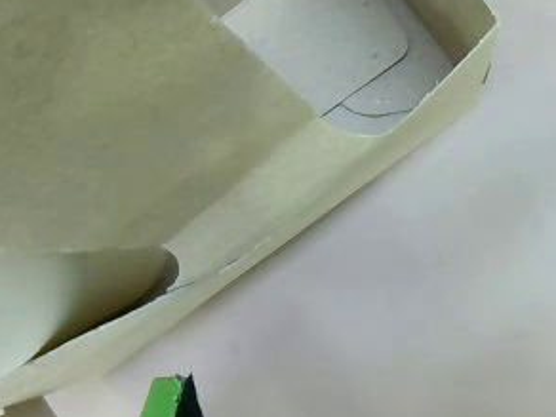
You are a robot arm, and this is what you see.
### Calculate the distance from the spot at pixel (387,278) to the spot at pixel (433,404).
(A) 3.2 inches
(B) 5.6 inches
(C) 1.9 inches
(D) 1.1 inches
C

### At what distance from the camera does the spot at pixel (334,61) appear?
(A) 9.7 inches
(B) 5.3 inches
A

### Guess how far the spot at pixel (143,341) is from the lens.
(A) 9.6 inches
(B) 5.6 inches
A

